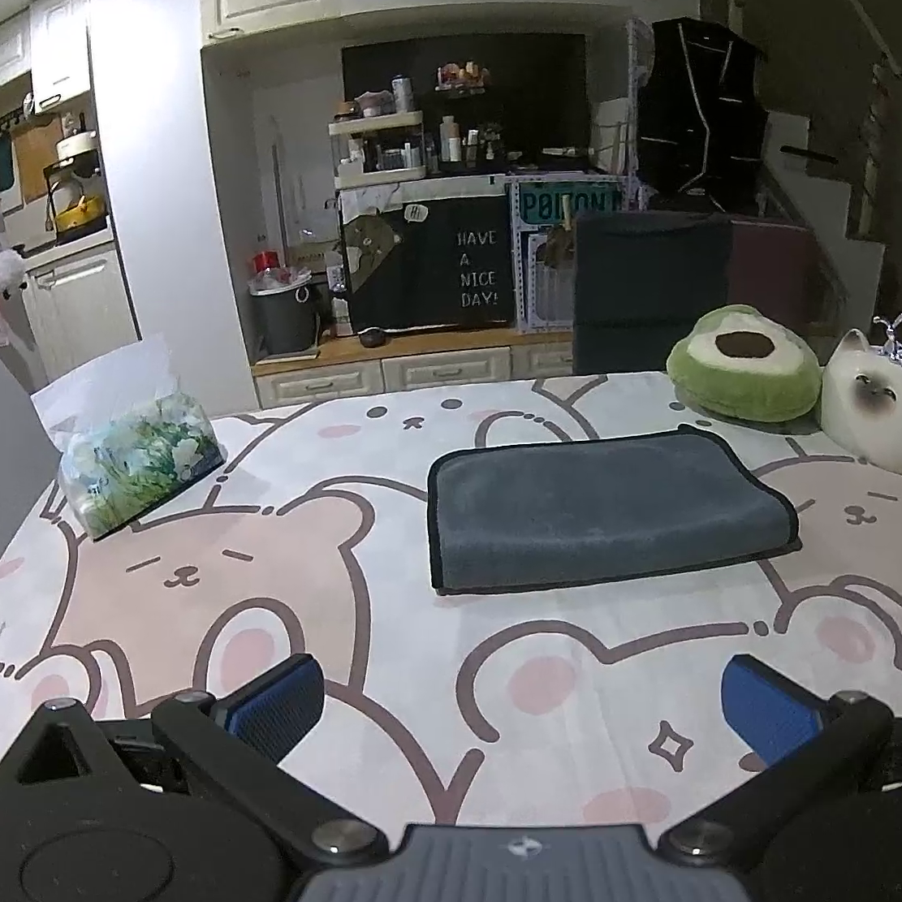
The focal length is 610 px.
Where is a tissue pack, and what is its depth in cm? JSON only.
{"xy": [135, 453], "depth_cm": 52.8}
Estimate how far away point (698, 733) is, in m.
0.35
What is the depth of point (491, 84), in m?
1.73
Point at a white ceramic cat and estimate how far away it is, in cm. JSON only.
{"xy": [891, 404], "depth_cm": 54.0}
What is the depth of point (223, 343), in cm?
201.2
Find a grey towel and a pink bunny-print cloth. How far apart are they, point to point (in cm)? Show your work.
Grey towel: at (602, 506), depth ≈ 51.3 cm
Pink bunny-print cloth: at (265, 576), depth ≈ 47.0 cm
Offset across the image ≈ 28.7 cm
Depth offset = 51.3 - 47.0 = 4.3 cm
Distance = sqrt(offset across the image^2 + depth offset^2) = sqrt(28.7^2 + 4.3^2) = 29.0 cm
